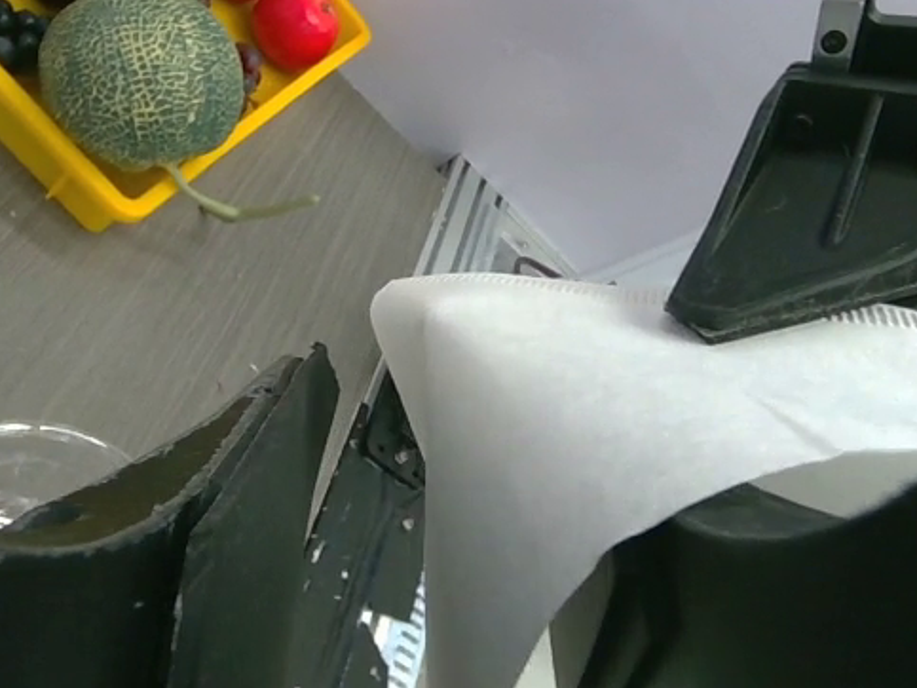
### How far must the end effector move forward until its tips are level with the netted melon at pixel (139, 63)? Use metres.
The netted melon at pixel (139, 63): 0.283 metres.

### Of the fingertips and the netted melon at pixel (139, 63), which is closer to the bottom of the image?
The fingertips are nearer the bottom of the image than the netted melon at pixel (139, 63).

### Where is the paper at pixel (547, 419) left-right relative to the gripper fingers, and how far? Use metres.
I'd say 0.019 metres right.

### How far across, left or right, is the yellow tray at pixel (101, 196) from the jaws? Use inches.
Probably 8.1 inches left.

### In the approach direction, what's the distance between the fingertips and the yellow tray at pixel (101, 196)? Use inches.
10.0 inches ahead.

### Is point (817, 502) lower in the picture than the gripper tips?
Yes.

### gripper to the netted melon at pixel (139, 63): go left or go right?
From what I can see, left.

